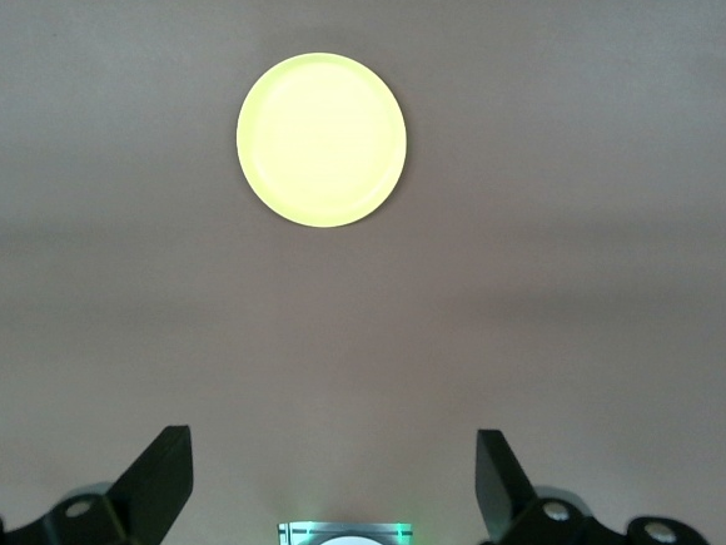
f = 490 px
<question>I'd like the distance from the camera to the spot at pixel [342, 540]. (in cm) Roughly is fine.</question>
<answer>70 cm</answer>
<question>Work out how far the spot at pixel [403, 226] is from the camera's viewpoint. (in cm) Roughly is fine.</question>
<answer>57 cm</answer>
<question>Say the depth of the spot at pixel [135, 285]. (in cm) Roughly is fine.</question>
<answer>60 cm</answer>
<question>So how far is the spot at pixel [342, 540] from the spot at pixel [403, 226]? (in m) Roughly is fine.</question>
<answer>0.46 m</answer>
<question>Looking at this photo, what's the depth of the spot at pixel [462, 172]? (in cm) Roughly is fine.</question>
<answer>55 cm</answer>
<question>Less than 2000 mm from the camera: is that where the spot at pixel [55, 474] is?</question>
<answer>Yes</answer>
